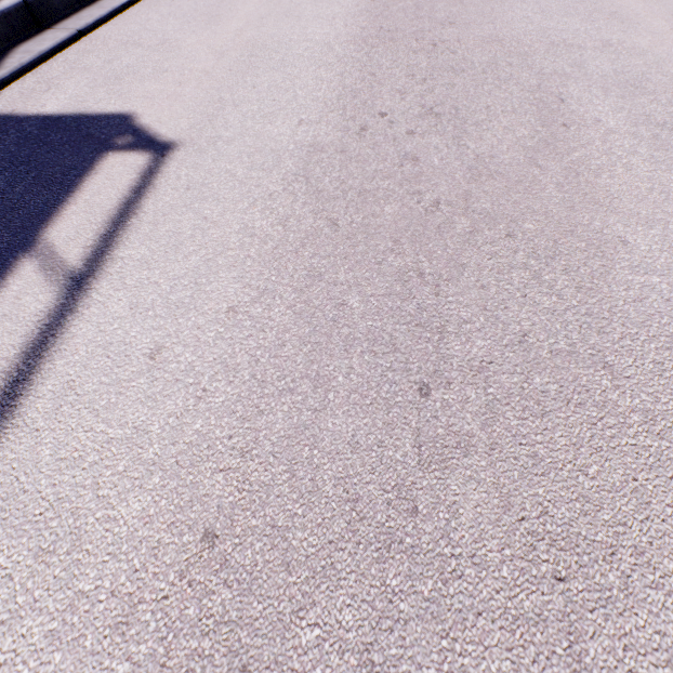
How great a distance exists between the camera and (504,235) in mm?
1562

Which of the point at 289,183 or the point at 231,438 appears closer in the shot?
the point at 231,438

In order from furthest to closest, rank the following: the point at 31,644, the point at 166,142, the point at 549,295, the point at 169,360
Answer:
the point at 166,142 > the point at 549,295 > the point at 169,360 > the point at 31,644

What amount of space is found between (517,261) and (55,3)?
5065 mm

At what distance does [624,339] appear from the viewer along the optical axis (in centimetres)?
123

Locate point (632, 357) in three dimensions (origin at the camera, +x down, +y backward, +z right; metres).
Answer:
(0.07, -1.19, 1.02)

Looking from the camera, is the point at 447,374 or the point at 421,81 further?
the point at 421,81

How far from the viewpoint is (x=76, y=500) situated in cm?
99

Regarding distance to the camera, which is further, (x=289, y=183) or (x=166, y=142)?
(x=166, y=142)

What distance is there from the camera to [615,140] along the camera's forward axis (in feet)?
6.48

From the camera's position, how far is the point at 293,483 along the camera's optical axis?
999mm

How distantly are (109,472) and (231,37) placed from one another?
3.85 metres

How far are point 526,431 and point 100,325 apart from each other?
158cm

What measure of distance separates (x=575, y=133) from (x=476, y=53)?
132 cm

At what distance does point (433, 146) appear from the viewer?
2010mm

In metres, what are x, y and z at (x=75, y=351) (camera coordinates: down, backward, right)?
(0.06, -1.29, -0.98)

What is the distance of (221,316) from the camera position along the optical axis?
136 centimetres

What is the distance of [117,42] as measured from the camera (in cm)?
325

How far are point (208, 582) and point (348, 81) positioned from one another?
9.98 feet

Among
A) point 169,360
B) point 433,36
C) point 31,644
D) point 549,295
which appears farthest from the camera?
point 433,36

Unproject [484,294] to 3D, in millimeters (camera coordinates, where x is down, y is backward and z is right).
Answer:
(-164, -1372, 584)

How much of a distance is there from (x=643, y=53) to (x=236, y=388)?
150 inches

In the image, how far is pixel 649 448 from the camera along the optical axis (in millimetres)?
1018
